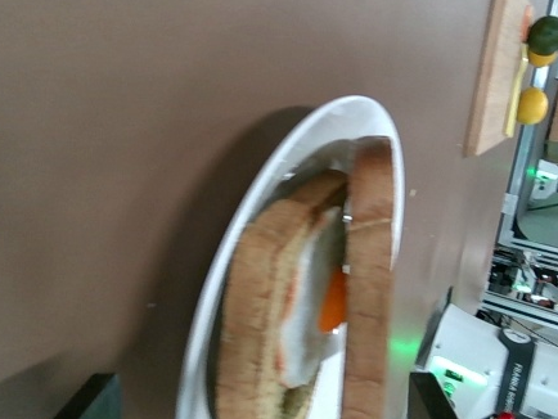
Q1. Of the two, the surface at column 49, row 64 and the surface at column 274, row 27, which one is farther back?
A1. The surface at column 274, row 27 is farther.

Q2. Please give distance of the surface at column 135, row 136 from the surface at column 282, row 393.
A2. Around 5.5 inches, point to point.

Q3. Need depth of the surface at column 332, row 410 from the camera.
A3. It's roughly 13.0 inches from the lens.

